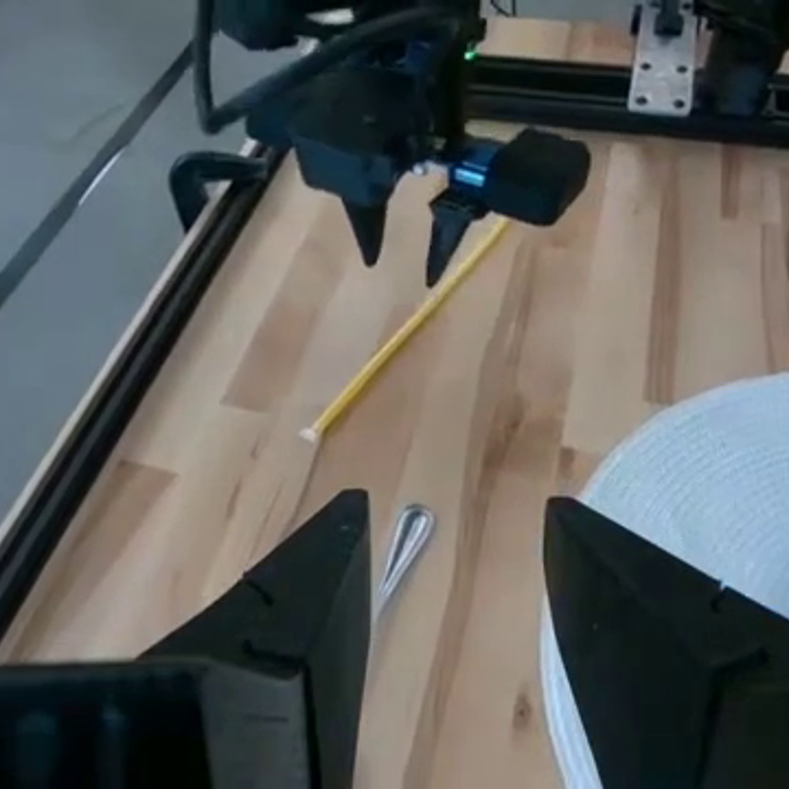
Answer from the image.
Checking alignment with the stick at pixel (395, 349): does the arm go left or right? left
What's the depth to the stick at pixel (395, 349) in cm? 48.0
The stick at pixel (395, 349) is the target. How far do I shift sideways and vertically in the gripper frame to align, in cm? left 1.5, down 7.6
